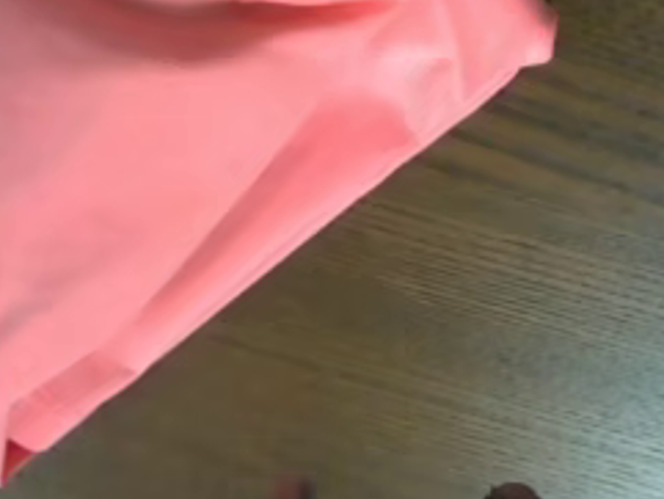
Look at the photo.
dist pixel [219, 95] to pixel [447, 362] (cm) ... 10.2
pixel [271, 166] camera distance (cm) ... 22.2
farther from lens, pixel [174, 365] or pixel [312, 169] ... pixel [174, 365]
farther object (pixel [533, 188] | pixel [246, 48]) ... pixel [533, 188]
